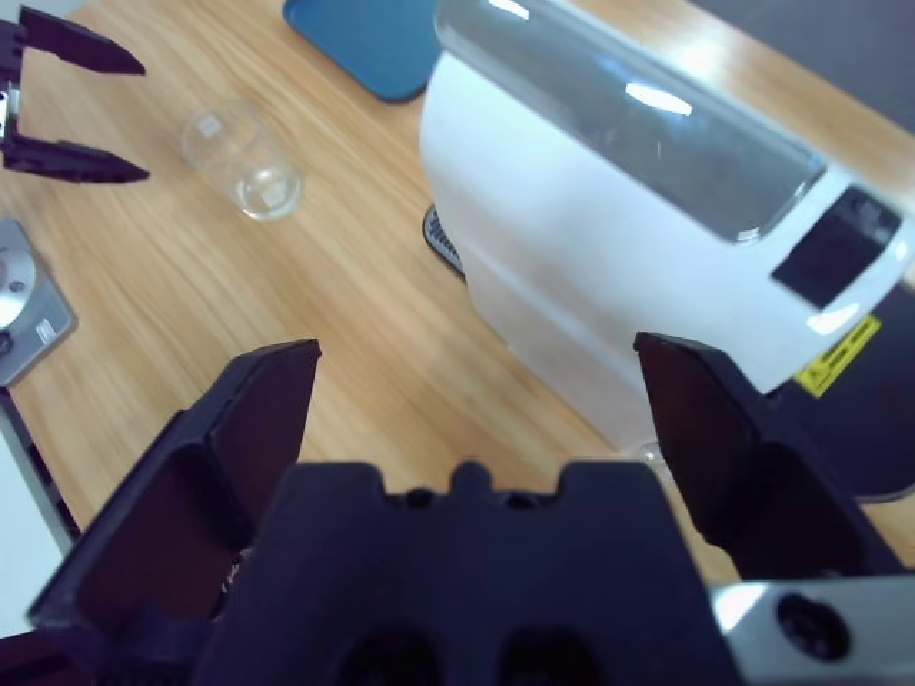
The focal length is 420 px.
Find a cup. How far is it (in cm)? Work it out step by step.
Position in the image: (243, 162)
Opposite edges: (215, 189), (276, 133)
Apparent size = √((276 - 215)² + (189 - 133)²) = 83 px
Real size ≈ 8.9 cm
Distance from the camera = focal length · real size / apparent size = 420 · 8.9 / 83 = 45.0 cm
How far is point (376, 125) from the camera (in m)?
0.45
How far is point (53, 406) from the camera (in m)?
0.40
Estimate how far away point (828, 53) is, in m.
1.33
